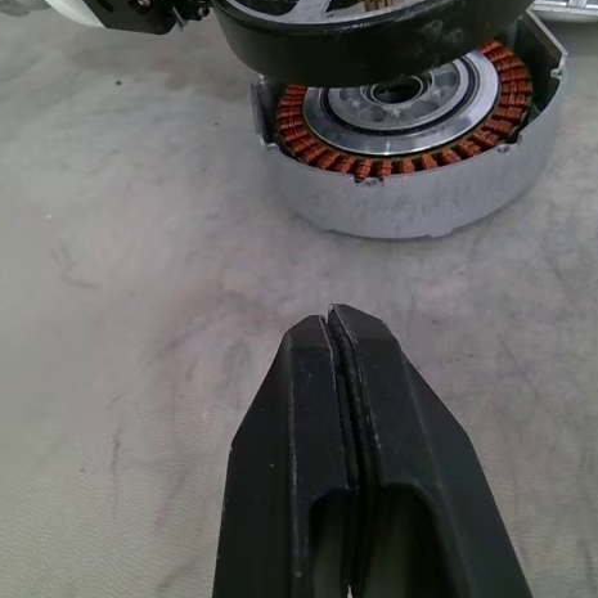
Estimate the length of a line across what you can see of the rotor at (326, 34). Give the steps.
Real size ≈ 6.3 cm
Opposite edges: (224, 34), (495, 34)
Size in the image = 495 - 224 = 271 px
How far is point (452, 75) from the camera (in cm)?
15.4
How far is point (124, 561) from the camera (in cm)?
12.5
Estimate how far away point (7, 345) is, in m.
0.174
